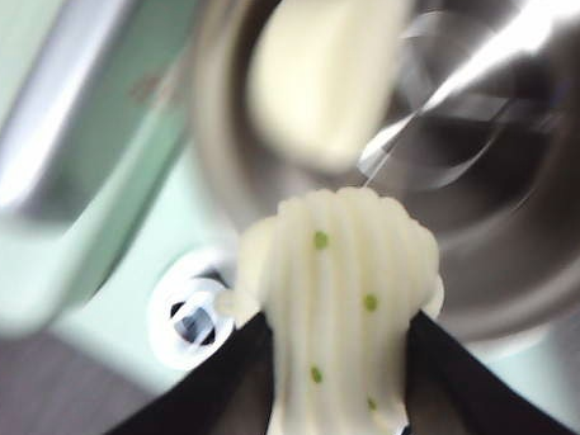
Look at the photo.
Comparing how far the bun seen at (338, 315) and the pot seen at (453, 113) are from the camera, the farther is the pot.
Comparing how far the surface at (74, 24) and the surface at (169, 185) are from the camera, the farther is the surface at (169, 185).
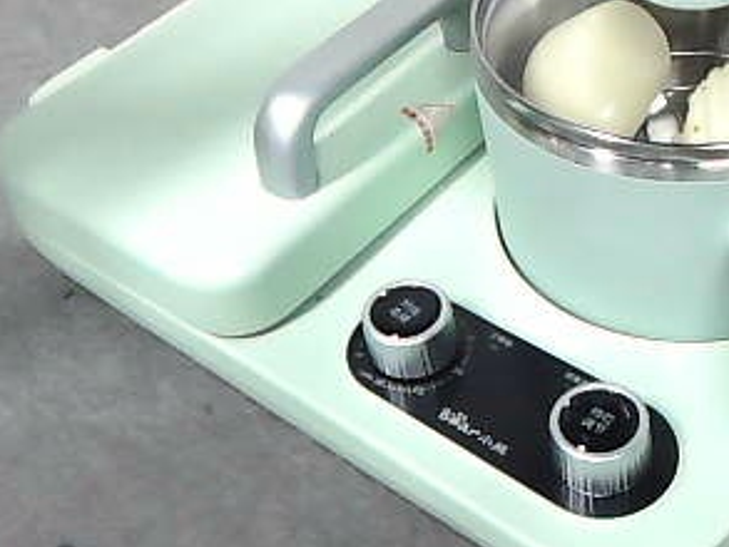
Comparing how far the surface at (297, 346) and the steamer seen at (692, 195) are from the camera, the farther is the surface at (297, 346).
